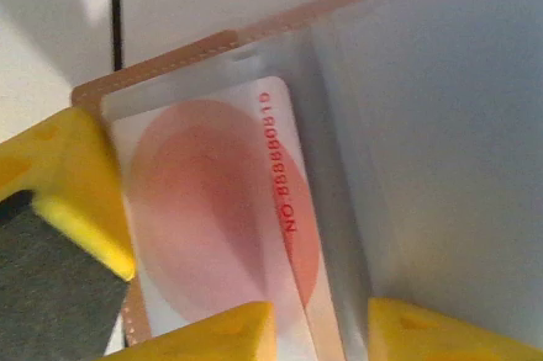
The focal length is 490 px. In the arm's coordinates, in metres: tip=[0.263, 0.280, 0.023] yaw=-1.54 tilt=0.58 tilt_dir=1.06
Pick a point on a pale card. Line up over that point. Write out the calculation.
Pale card: pixel (216, 202)
Where the gripper would land: (332, 311)
Error right in the image ≈ -0.024 m
Error up in the image ≈ 0.021 m
Image right, in the arm's axes = (cos(yaw), sin(yaw)) = (cos(-1.54), sin(-1.54)) = (0.031, -1.000)
Image up, in the arm's axes = (-sin(yaw), cos(yaw)) = (1.000, 0.031)
Move = error right × image right + error up × image up = -0.024 × (0.031, -1.000) + 0.021 × (1.000, 0.031) = (0.020, 0.025) m
New position = tip + move = (0.263, 0.280) + (0.020, 0.025) = (0.283, 0.305) m
Distance to move = √(0.020² + 0.025²) = 0.032 m
Lined up before the move (within 0.02 m)? 0.032 ≥ 0.02, so no
